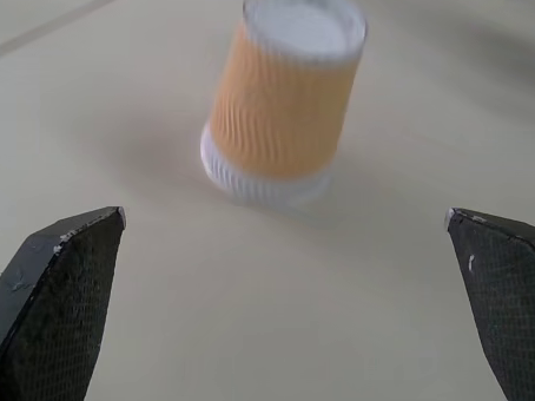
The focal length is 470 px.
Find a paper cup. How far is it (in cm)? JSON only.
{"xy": [279, 94], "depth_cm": 19.7}
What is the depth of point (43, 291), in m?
0.065
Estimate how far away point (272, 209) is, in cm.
23.6
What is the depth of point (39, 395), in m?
0.063
